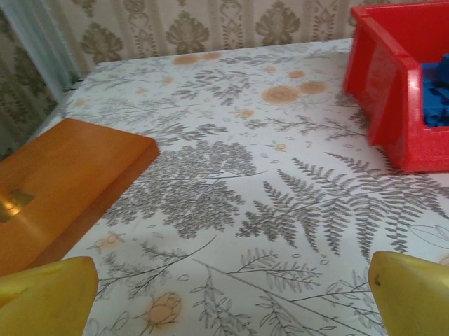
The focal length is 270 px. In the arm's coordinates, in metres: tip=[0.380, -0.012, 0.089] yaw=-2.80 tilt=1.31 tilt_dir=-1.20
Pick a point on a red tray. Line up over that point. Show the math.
Red tray: pixel (410, 41)
Spot straight below the gripper: below the picture
Error right in the picture ≈ 0.189 m
Error up in the picture ≈ 0.250 m
Picture right, in the arm's axes = (cos(yaw), sin(yaw)) = (cos(-2.80), sin(-2.80)) = (-0.942, -0.335)
Picture up, in the arm's axes = (-sin(yaw), cos(yaw)) = (0.335, -0.942)
Move = error right × picture right + error up × picture up = 0.189 × (-0.942, -0.335) + 0.250 × (0.335, -0.942) = (-0.094, -0.299) m
Target = tip + move = (0.380, -0.012) + (-0.094, -0.299) = (0.286, -0.311) m
Distance to move = √((-0.094)² + (-0.299)²) = 0.313 m
Lined up before the move (within 0.02 m)? 0.313 ≥ 0.02, so no
